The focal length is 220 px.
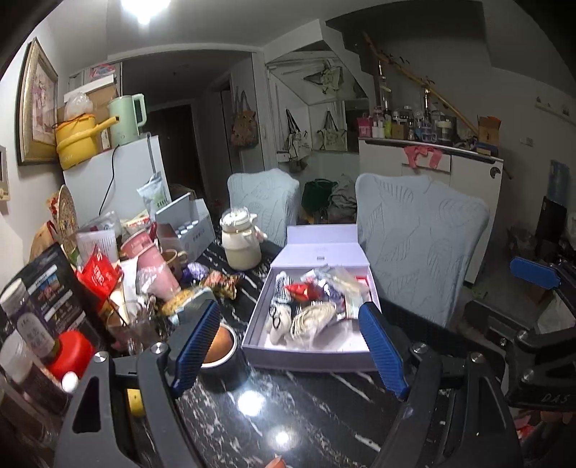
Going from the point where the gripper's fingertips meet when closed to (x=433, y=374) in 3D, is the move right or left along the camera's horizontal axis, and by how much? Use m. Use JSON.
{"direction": "right", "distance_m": 0.052}

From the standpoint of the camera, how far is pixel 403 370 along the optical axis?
0.062 metres

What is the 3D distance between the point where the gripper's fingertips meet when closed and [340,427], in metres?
0.249

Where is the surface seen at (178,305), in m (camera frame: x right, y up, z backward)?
(-0.228, -0.129, -0.410)

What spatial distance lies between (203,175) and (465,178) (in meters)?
3.777

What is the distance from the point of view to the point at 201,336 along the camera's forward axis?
0.286ft

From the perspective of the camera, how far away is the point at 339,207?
2098 millimetres

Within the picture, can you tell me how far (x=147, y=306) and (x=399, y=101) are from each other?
2.194 meters

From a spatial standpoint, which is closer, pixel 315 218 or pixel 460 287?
pixel 460 287

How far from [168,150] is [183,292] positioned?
3585mm

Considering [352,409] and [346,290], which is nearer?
[352,409]

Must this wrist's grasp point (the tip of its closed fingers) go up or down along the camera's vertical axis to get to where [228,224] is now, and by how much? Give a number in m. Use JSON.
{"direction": "up", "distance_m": 0.082}

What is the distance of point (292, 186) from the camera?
2.127ft

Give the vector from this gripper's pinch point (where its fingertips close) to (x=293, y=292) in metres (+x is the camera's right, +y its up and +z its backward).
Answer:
(0.012, -0.056, -0.269)

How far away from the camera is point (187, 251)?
62.0 centimetres

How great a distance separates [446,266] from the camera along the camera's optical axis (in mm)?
506

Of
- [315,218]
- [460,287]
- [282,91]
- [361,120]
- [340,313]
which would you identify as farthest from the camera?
[315,218]

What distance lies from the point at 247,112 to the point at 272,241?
1.829 meters

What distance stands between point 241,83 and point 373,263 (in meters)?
2.272

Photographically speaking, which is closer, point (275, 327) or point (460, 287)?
point (275, 327)

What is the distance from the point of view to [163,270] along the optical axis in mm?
445

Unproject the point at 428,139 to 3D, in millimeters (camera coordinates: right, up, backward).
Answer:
(1093, 805, -1308)

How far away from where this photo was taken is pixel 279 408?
26.1 centimetres

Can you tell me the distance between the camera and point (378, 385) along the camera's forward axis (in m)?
0.271

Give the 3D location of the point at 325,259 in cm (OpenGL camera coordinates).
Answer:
(9.1, -3.7, -51.5)

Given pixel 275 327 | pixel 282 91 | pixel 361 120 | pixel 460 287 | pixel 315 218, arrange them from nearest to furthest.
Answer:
pixel 275 327 → pixel 460 287 → pixel 361 120 → pixel 282 91 → pixel 315 218

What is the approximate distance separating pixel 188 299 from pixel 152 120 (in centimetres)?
374.0
